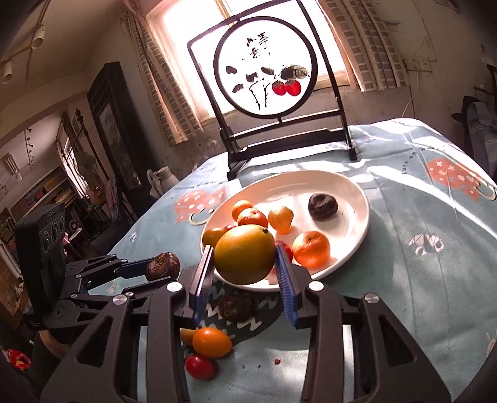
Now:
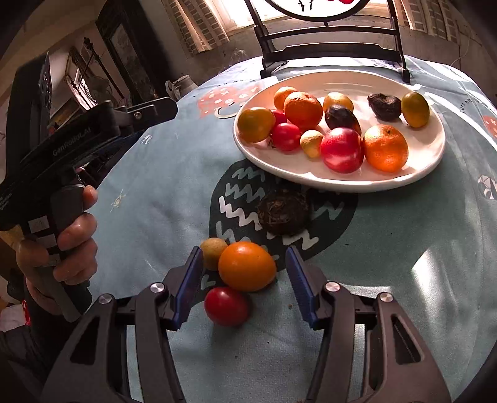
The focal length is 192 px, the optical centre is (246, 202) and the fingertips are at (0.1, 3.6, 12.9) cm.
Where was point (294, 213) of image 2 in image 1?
[241, 308]
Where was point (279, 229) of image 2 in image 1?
[233, 318]
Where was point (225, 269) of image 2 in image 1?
[197, 343]
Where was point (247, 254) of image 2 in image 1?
[212, 334]
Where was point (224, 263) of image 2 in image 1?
[196, 340]
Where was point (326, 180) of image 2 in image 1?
[261, 287]
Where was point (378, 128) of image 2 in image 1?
[303, 236]
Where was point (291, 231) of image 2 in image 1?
[241, 319]
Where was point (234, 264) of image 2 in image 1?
[204, 341]
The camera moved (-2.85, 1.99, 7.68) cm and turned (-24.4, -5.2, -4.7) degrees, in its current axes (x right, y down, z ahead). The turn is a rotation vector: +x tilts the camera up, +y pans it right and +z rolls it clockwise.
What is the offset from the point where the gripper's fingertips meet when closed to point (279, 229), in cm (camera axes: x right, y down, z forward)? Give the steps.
Match in image 1: (233, 318)
Lens distortion: too large to triangulate
Estimated depth: about 14.1 cm
Right of the camera = (x - centre x) * depth / focal length = (279 - 246) * 14.1 / 192 = 2.4 cm
Down from the camera = (y - centre y) * depth / focal length = (229 - 202) * 14.1 / 192 = 2.0 cm
From the fingertips = (right, down, depth) - fingertips = (2.4, 2.0, 14.1) - (0.1, 3.6, 12.9) = (2.3, -1.6, 1.2) cm
Between the fingers? no
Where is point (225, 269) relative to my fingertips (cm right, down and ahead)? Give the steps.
Match in image 1: (197, 343)
Lens distortion: too large to triangulate
Estimated depth: about 11.9 cm
Right of the camera: about -1.3 cm
Down from the camera: about 4.4 cm
From the fingertips = (right, down, depth) - fingertips = (-1.3, 4.4, 11.9) - (0.1, 3.6, 12.9) = (-1.4, 0.8, -1.0) cm
Between the fingers? yes
